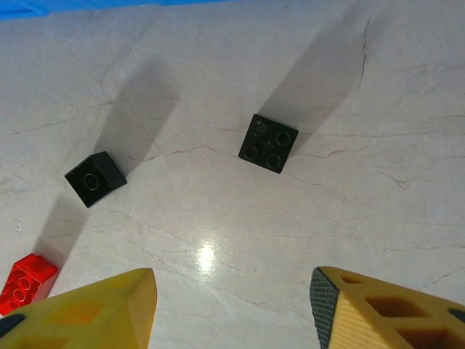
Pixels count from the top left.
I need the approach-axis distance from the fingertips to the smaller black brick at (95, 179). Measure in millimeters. 126mm more.
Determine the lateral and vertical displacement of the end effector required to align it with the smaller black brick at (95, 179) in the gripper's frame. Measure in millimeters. Go 104mm left and 26mm down.
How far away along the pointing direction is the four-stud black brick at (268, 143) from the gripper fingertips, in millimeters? Approximately 111mm.
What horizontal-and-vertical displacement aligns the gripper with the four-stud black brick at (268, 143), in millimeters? Move the gripper 24mm right and 8mm up.
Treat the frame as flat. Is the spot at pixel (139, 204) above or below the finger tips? The spot at pixel (139, 204) appears above the finger tips in the frame.
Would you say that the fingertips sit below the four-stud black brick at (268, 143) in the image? Yes.
